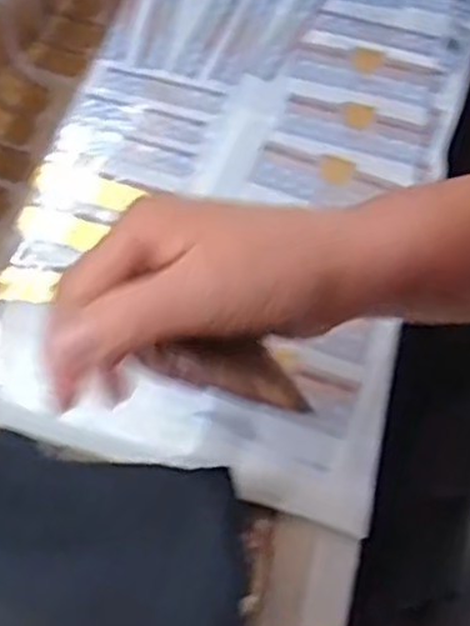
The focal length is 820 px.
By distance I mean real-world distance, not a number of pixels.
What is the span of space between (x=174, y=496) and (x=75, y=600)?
0.193ft

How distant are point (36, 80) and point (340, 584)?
14.04 inches

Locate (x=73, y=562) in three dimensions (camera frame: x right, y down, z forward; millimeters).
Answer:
(-70, 106, 365)

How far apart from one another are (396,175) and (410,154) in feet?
0.066

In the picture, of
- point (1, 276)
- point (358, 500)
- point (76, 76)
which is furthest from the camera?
point (76, 76)

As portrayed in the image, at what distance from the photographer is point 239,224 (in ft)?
0.979

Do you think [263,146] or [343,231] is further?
[263,146]

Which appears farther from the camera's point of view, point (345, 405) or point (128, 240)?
point (345, 405)

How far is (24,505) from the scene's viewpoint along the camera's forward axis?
1.218 feet

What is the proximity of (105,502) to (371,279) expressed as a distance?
0.518 feet

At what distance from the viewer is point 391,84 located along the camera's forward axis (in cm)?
52.7

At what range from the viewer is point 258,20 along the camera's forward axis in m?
0.547

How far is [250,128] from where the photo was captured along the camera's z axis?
0.511 meters

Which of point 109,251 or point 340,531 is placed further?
point 340,531

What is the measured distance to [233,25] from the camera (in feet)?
1.780

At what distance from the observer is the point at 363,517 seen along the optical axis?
0.425 m

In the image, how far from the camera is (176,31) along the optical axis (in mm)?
546

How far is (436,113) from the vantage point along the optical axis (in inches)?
20.50

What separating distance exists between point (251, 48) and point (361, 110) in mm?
87

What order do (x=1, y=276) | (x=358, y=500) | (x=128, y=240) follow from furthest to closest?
(x=1, y=276) → (x=358, y=500) → (x=128, y=240)

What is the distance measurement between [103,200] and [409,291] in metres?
0.227

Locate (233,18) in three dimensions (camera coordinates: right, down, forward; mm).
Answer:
(-1, -204, 546)

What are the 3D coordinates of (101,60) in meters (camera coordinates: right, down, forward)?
(-0.091, -0.172, 0.542)
